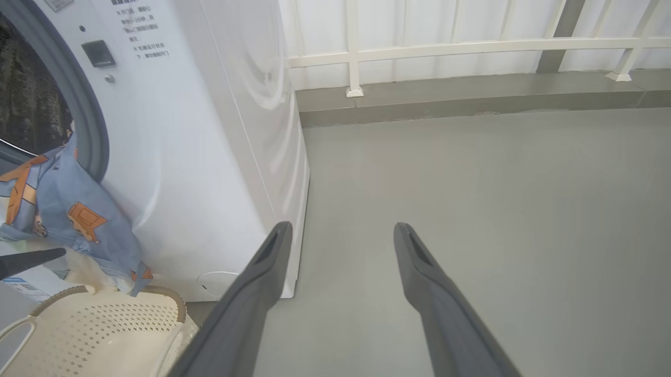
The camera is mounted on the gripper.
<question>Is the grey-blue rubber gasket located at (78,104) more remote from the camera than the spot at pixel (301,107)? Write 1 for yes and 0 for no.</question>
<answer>0</answer>
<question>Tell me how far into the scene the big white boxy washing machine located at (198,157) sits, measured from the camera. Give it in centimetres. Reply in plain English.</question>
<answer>In camera coordinates, the big white boxy washing machine located at (198,157) has a depth of 28 cm.</answer>
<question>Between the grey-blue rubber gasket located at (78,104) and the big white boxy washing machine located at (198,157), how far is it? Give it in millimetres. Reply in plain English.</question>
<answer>Straight-line distance, the big white boxy washing machine located at (198,157) to the grey-blue rubber gasket located at (78,104): 130 mm.</answer>
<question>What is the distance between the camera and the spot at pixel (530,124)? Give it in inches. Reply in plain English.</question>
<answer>The distance between the lens and the spot at pixel (530,124) is 37 in.</answer>
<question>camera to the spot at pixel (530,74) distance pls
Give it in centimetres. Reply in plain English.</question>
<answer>The spot at pixel (530,74) lies at roughly 113 cm from the camera.</answer>
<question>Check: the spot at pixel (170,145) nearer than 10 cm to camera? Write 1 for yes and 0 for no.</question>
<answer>0</answer>
